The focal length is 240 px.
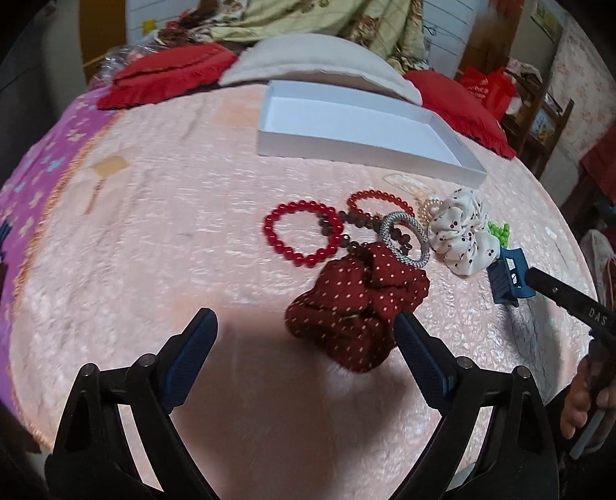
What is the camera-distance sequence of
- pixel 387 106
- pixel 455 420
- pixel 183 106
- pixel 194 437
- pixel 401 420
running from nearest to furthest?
pixel 455 420 < pixel 194 437 < pixel 401 420 < pixel 183 106 < pixel 387 106

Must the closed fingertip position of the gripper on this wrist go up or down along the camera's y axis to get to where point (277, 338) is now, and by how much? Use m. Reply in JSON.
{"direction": "down", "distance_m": 0.021}

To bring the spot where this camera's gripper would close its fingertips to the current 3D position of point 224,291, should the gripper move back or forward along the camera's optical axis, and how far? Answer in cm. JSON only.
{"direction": "forward", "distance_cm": 2.7}

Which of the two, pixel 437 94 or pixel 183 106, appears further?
pixel 437 94

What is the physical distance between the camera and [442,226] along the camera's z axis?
0.19m

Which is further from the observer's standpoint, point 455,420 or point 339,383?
point 339,383

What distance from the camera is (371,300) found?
0.14 meters

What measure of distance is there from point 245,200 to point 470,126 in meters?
0.58

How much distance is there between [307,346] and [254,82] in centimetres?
47.6

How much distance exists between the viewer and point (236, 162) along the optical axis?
238 millimetres

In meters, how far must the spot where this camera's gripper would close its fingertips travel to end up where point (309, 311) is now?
0.007

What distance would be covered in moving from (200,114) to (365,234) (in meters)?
0.31

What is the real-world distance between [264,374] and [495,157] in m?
0.65

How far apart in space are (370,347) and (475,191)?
1.018 ft

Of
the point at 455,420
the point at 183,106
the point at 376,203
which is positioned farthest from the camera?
the point at 183,106

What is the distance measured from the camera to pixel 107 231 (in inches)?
6.63

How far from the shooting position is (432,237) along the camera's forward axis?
0.674 feet

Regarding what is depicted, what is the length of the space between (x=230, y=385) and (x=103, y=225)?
19.3 centimetres

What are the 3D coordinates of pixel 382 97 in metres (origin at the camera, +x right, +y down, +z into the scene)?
(0.148, -0.292, 0.364)

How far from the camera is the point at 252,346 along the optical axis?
0.14 m

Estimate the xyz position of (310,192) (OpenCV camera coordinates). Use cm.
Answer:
(0.5, -5.7, 22.4)

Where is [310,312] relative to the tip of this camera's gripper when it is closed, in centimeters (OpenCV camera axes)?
(0.4, 0.1, 0.5)

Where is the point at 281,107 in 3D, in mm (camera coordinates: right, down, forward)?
(-38, -234, 332)

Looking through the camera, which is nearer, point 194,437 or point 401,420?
point 194,437

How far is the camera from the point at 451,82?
456mm

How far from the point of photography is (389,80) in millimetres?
378

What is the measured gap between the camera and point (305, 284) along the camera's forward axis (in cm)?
17.0
